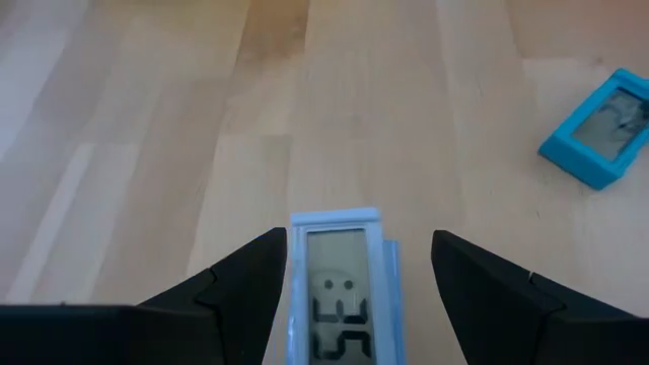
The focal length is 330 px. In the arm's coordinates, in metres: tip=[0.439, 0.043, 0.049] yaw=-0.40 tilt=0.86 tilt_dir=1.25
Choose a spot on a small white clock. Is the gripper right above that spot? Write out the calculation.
Small white clock: at (343, 289)
Going straight down, the gripper lands at: (358, 254)
Offset right in the image ≈ -0.006 m
Offset up in the image ≈ -0.012 m
Image right, in the arm's axes = (cos(yaw), sin(yaw)) = (cos(-0.40), sin(-0.40)) = (0.921, -0.389)
Image up, in the arm's axes = (-sin(yaw), cos(yaw)) = (0.389, 0.921)
Move = offset right * image right + offset up * image up = -0.006 * (0.921, -0.389) + (-0.012) * (0.389, 0.921) = (-0.010, -0.009) m
New position = tip + move = (0.439, 0.043) + (-0.010, -0.009) = (0.429, 0.034) m
Distance to move = sqrt((-0.010)^2 + (-0.009)^2) = 0.013 m
Lined up (within 0.02 m)? 0.013 < 0.02, so yes
